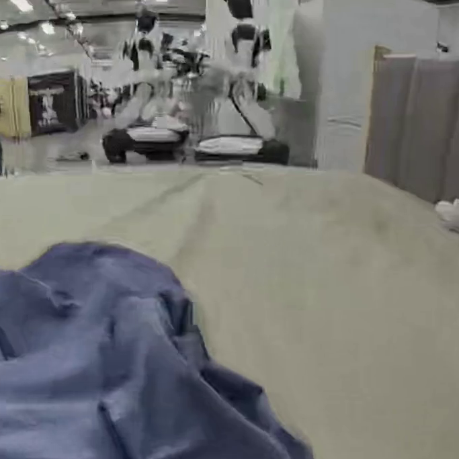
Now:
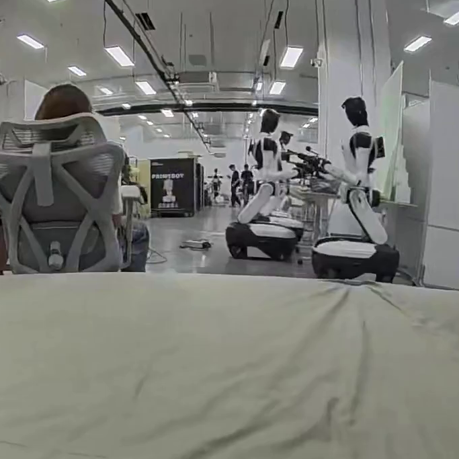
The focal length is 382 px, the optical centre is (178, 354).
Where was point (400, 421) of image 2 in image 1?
[222, 331]
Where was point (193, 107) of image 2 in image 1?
[76, 20]
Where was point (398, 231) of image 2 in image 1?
[287, 126]
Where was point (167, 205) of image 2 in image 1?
[47, 122]
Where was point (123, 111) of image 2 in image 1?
[0, 31]
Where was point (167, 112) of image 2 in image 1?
[46, 28]
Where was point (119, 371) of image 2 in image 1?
out of view
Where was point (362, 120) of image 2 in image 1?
[246, 13]
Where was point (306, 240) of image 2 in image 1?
[190, 141]
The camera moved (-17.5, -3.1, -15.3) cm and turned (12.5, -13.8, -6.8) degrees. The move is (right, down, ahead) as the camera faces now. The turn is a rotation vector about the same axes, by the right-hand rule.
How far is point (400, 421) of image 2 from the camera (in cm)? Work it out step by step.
Match in image 1: (222, 331)
Lens distortion: too large to triangulate
Depth ~ 40.8 cm
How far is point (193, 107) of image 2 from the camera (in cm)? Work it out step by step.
Match in image 1: (76, 20)
Lens distortion: too large to triangulate
Depth ~ 641.1 cm
